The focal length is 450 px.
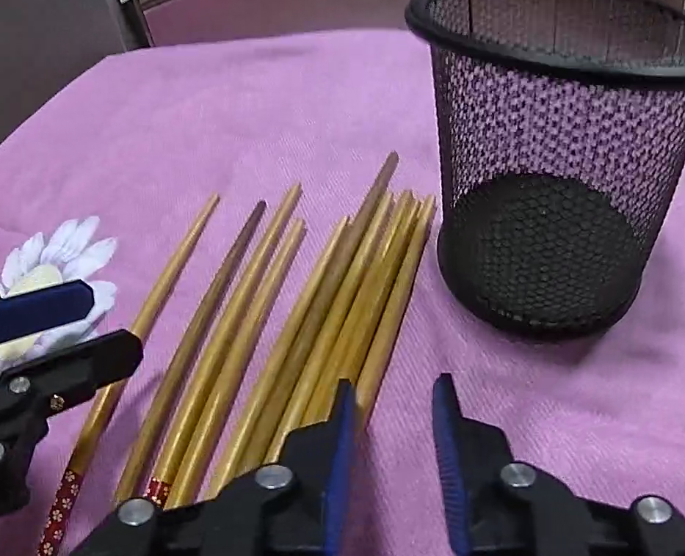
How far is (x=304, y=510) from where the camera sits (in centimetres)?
7.4

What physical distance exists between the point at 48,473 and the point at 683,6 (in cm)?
240.4

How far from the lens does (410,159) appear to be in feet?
0.692

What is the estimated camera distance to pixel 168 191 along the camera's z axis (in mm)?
237

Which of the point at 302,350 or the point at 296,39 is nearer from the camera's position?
the point at 302,350

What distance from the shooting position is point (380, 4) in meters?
0.828

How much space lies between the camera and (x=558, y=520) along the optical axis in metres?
0.060

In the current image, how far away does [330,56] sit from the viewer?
299 mm

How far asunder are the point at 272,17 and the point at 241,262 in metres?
0.742

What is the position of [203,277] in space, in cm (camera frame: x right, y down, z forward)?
(-6.0, 0.0, 18.9)

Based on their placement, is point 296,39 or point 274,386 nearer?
point 274,386

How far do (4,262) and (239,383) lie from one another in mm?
212

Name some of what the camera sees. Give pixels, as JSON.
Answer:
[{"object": "black round wire-mesh cup", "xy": [562, 156]}]

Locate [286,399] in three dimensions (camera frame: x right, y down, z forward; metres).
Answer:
(-0.019, 0.040, 0.145)

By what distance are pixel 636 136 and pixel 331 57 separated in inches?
10.32

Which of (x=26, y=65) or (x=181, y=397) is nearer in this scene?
(x=181, y=397)

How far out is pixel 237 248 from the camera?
0.639 feet

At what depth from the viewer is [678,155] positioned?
0.289ft
